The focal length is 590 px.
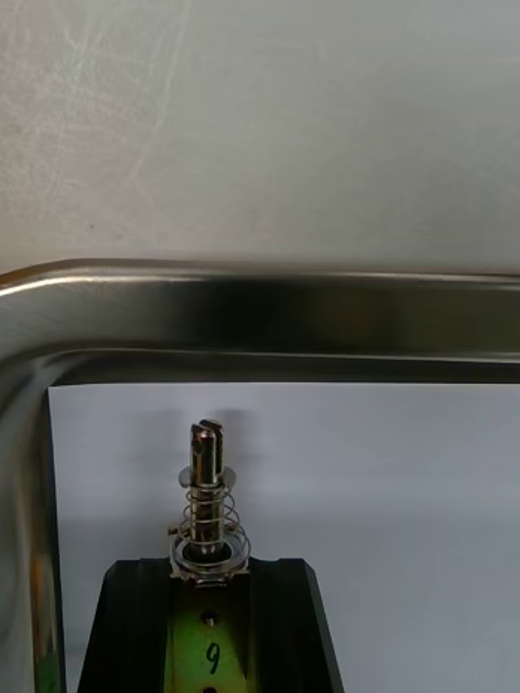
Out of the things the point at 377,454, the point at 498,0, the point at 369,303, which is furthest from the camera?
the point at 377,454

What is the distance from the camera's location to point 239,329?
0.075 m

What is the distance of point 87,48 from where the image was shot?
9.0 centimetres

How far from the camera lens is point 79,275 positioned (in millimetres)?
71

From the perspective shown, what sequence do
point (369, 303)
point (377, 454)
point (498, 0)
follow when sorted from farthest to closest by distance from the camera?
point (377, 454) > point (498, 0) > point (369, 303)

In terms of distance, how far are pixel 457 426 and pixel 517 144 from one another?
5.3cm

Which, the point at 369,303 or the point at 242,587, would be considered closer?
the point at 369,303

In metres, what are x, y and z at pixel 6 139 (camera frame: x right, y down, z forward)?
(-0.042, -0.035, 0.093)

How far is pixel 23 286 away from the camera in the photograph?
2.75 inches

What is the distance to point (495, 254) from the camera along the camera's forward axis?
10.9 cm

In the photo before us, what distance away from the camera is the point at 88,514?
0.113 metres

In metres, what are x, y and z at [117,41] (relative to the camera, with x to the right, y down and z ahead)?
(-0.023, -0.050, 0.090)

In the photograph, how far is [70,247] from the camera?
0.326 ft

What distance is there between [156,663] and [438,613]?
0.071 m

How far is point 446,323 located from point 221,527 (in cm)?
5.3

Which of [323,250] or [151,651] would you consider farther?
[323,250]

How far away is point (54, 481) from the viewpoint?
0.364 feet

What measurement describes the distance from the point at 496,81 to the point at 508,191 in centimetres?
1.9

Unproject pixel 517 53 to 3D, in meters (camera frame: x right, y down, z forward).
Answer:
(0.044, -0.050, 0.099)

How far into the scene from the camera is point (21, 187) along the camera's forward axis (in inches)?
3.76

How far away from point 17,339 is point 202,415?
0.045m

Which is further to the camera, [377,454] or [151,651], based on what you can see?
[377,454]
